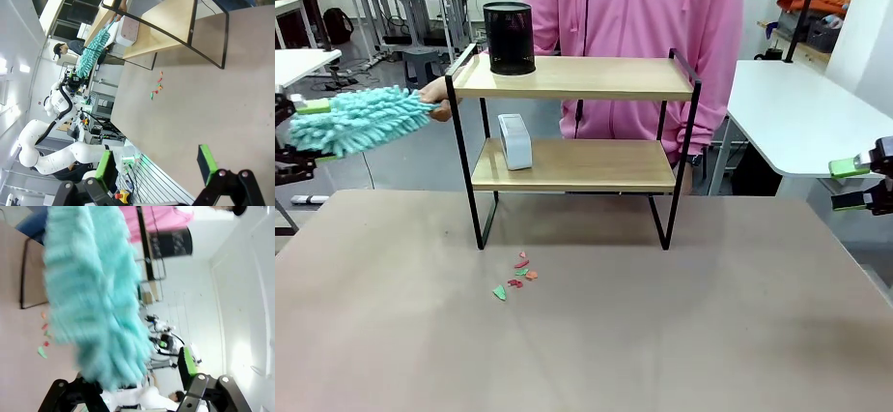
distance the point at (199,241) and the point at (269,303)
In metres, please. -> about 1.33 m
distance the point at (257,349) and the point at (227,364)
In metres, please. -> about 0.88 m
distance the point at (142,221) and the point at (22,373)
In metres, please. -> about 0.42 m
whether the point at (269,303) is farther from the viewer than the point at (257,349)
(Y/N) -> N
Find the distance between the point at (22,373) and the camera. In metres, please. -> about 0.27 m
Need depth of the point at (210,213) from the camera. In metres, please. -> about 1.34 m
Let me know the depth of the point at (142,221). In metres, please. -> about 0.26 m
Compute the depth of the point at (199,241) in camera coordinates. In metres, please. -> about 2.02 m
